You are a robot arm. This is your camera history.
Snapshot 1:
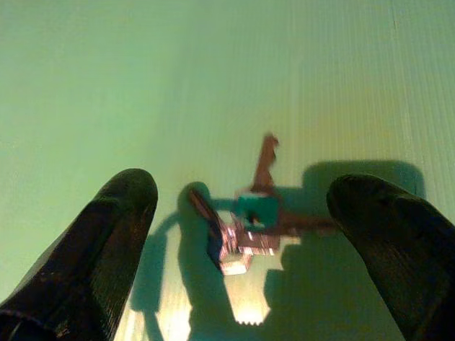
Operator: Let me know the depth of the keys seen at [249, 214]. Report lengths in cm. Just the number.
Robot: 12.9
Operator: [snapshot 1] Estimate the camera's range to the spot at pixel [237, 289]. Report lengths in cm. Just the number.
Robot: 12.0
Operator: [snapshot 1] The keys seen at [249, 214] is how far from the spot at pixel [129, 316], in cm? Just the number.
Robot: 6.7
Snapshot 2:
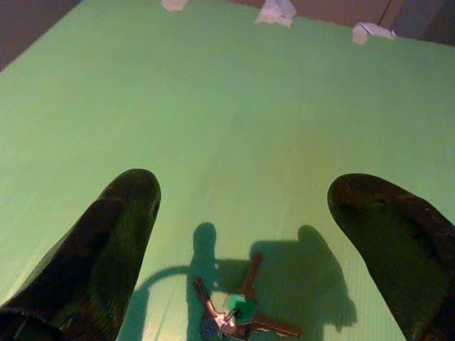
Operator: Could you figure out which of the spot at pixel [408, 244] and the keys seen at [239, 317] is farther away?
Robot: keys seen at [239, 317]
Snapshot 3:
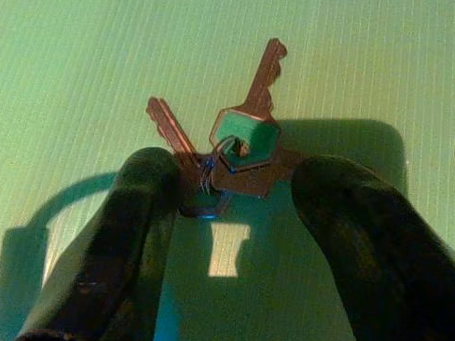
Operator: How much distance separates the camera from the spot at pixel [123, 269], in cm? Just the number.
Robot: 6.1
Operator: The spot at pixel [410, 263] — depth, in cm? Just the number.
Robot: 6.3
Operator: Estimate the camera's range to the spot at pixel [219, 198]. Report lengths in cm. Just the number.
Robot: 11.4
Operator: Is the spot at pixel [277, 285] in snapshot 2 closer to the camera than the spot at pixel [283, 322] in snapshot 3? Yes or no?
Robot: No
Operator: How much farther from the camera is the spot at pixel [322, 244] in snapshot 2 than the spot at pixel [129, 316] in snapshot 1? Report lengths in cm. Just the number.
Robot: 6.4
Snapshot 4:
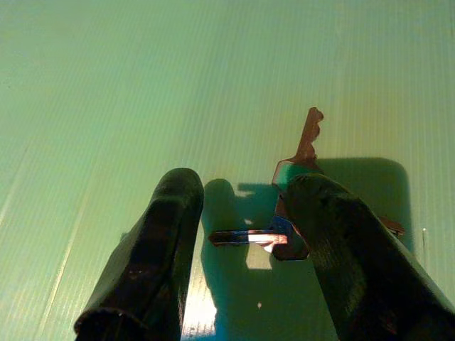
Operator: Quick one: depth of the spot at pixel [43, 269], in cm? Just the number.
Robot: 13.1
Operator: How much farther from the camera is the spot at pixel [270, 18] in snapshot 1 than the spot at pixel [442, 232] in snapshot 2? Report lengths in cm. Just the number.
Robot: 10.7
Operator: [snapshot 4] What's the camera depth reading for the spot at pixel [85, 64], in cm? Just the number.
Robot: 17.1
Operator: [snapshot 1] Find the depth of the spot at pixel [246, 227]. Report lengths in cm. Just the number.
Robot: 12.6
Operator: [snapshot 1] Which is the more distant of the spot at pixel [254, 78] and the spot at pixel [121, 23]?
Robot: spot at pixel [121, 23]
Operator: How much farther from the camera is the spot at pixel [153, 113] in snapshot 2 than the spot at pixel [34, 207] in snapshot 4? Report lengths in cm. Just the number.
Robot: 10.6
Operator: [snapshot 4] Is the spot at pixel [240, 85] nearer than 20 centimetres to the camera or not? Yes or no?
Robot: Yes
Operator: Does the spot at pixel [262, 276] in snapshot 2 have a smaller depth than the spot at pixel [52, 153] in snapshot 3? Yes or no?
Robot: No
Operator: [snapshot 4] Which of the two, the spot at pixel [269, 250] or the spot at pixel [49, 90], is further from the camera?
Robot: spot at pixel [49, 90]
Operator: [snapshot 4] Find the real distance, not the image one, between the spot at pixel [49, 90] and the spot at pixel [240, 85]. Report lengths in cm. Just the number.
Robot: 11.4
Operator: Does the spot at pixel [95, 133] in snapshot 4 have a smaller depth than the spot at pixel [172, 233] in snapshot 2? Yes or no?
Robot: Yes
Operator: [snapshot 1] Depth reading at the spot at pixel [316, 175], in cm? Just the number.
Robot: 13.3
